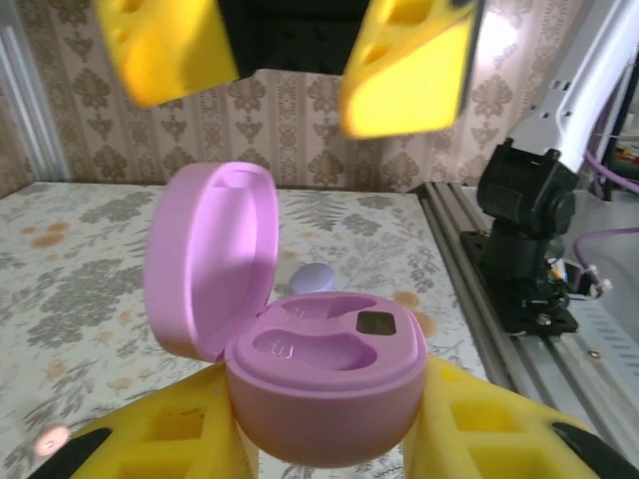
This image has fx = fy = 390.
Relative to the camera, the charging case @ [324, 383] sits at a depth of 6.1 cm.
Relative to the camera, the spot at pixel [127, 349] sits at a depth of 35.5 cm.
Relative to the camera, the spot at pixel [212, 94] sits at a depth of 68.2 cm.
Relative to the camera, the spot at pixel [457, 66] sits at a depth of 9.8 cm.
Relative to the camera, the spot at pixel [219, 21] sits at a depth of 15.1 cm.
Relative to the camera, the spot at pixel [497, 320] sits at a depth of 39.5 cm.
